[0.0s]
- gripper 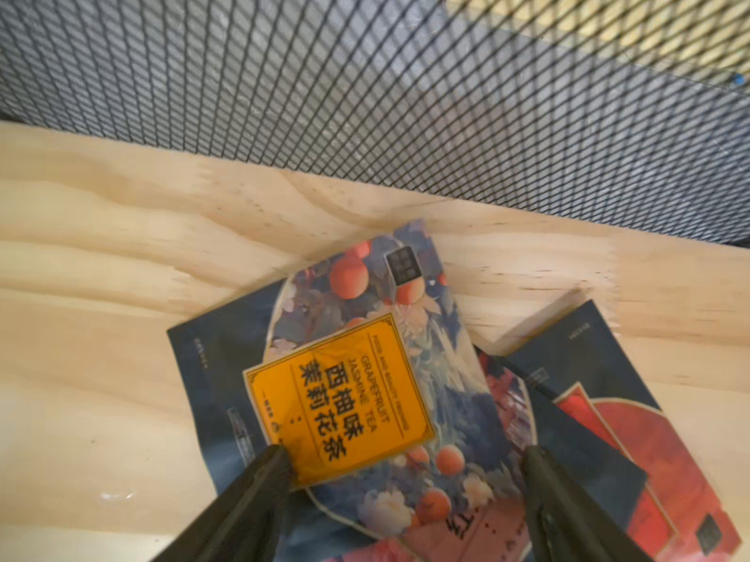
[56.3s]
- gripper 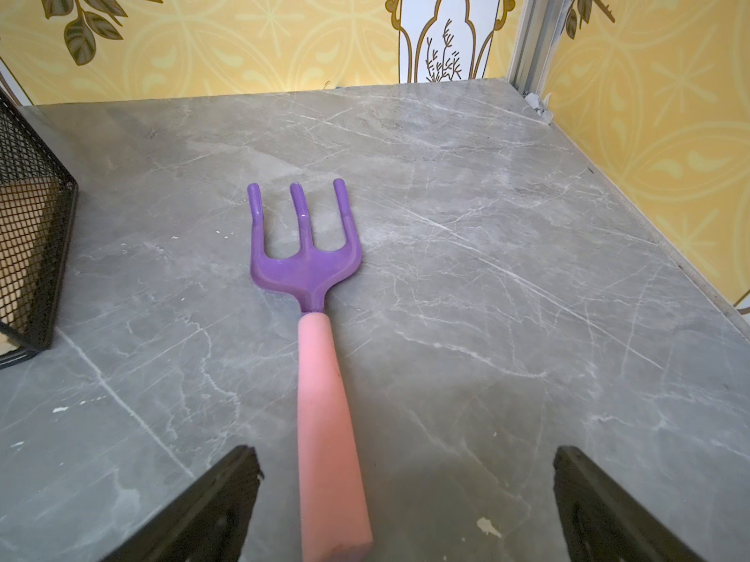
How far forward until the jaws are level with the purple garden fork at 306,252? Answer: 0.139 metres
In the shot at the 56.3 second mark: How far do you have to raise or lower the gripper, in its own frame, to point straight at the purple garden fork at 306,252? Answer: 0.008 metres up
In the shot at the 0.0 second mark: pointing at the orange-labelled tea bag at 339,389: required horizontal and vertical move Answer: 0.019 metres to the left, 0.016 metres up
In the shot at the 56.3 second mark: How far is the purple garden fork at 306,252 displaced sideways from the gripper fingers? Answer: 0.066 metres to the left
